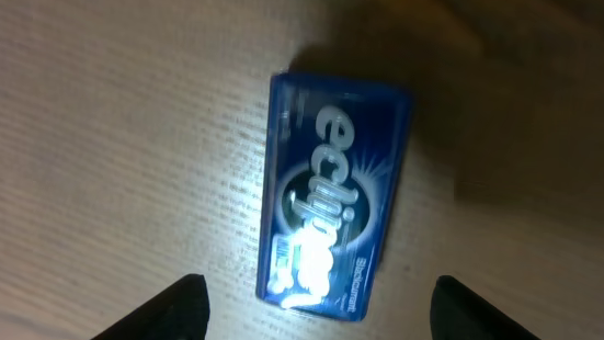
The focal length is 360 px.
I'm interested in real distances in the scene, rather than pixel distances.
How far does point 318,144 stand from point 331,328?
0.091 meters

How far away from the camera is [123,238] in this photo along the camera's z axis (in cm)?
15.6

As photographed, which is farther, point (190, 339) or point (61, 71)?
point (61, 71)

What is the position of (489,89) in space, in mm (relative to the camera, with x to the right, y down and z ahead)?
(57, -25, 105)

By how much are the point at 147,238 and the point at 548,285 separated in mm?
157

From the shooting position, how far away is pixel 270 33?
113mm

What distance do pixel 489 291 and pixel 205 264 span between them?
113 millimetres

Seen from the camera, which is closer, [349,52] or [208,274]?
[349,52]

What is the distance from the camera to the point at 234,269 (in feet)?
0.489

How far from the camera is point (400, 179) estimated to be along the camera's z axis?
0.121m

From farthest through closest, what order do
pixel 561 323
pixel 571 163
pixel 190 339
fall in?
pixel 561 323 > pixel 571 163 > pixel 190 339

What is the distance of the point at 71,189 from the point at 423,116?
0.469 feet

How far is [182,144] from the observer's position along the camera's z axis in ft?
0.437

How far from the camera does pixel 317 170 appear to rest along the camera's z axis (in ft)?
0.330

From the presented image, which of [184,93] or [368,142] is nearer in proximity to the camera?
[368,142]

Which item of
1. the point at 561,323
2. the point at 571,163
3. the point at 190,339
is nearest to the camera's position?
the point at 190,339

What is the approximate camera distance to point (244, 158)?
130 millimetres

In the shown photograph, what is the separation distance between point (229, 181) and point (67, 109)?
6.8cm

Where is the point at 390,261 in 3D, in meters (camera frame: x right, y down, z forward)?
(0.034, 0.035, 0.133)

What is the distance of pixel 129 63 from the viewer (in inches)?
4.97

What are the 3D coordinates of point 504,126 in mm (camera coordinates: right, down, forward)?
(63, -14, 108)

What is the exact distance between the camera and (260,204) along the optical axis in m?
0.135

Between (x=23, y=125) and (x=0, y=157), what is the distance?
0.022 meters
